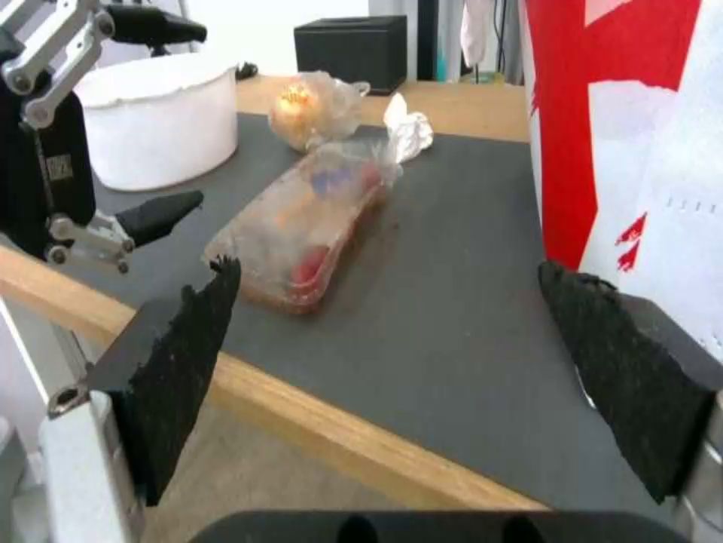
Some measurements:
Is the tissue's width bigger than 20 millimetres?
yes
the tissue vs the food bag near (287, 238), which is further away
tissue
Now find how far the tissue near (410, 129) is from the food bag near (287, 238). (in millimeters)
224
